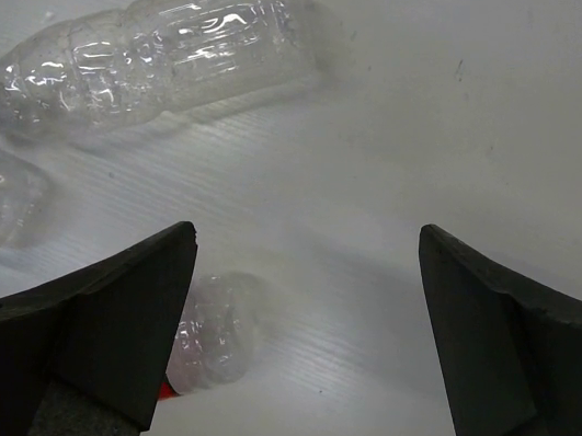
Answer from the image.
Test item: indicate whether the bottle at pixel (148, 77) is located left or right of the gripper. Left
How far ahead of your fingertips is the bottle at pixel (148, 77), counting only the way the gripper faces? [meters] 0.137 meters
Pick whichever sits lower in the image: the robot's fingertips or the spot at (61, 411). The spot at (61, 411)
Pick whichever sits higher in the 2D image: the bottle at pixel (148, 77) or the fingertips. The bottle at pixel (148, 77)
